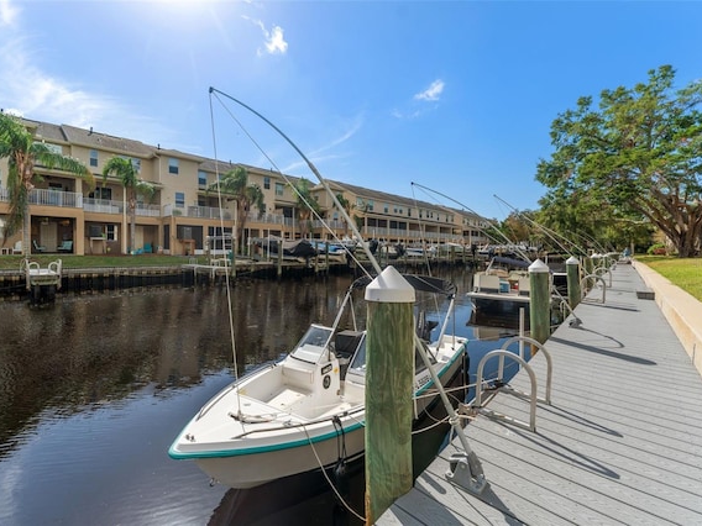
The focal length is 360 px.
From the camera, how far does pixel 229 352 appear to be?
35.7ft

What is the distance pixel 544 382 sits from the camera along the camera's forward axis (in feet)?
17.8

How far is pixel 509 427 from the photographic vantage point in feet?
13.0

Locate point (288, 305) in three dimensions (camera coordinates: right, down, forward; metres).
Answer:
(-3.41, 2.31, 19.49)

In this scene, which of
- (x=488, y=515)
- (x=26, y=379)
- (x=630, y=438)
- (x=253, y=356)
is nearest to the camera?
(x=488, y=515)

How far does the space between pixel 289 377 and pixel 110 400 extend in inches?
164

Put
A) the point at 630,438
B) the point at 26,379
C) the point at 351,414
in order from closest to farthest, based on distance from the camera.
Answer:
1. the point at 630,438
2. the point at 351,414
3. the point at 26,379

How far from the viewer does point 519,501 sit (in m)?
2.82

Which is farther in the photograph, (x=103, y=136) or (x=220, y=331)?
(x=103, y=136)

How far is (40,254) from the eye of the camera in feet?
77.6

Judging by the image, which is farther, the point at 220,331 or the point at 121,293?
the point at 121,293

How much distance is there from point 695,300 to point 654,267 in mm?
17999

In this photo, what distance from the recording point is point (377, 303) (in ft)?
9.84

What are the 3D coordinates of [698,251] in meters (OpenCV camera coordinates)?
(30.16, -1.01, 32.45)

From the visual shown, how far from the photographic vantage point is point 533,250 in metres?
53.4

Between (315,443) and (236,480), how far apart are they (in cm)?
98

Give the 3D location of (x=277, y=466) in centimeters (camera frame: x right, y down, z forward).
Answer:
(-87, 238, 421)

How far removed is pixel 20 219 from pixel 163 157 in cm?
1487

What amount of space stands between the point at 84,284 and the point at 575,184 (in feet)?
123

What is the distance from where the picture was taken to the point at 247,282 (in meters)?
28.2

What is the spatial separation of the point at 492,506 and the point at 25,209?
28944 millimetres

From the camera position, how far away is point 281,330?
1401 cm

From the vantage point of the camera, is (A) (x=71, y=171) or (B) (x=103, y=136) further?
(B) (x=103, y=136)
